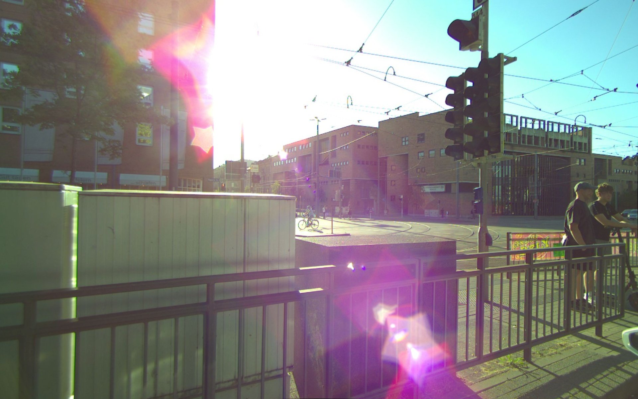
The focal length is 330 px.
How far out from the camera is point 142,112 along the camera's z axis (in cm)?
1344

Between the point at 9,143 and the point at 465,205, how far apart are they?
63.1 meters

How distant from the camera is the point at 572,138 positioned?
74.9 metres

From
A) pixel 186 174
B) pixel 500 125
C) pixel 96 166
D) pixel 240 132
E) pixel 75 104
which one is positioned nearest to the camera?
pixel 500 125

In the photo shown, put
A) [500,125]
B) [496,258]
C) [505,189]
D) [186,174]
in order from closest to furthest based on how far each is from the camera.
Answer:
[500,125], [496,258], [186,174], [505,189]

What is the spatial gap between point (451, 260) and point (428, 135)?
204 feet

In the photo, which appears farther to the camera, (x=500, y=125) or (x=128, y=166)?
(x=128, y=166)

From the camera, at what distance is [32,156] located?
18.3 meters

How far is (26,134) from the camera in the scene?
18.3m

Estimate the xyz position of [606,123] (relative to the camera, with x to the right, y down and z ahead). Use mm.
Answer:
(13430, -3560, 15419)

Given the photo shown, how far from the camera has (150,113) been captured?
43.2ft

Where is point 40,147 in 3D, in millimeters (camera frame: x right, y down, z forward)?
(-15864, -2935, 18472)

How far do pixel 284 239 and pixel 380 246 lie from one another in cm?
424

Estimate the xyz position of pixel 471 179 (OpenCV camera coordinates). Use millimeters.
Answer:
(28671, -4243, 62781)

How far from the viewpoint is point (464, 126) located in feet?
16.8

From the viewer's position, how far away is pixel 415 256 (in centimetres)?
999

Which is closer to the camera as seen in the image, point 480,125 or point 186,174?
point 480,125

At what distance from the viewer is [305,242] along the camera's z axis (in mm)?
13137

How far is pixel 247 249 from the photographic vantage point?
11.2 m

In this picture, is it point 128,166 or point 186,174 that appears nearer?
point 128,166

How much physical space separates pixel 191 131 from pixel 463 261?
2405 cm

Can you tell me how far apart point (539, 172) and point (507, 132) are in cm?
1001

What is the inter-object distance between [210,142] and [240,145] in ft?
16.8
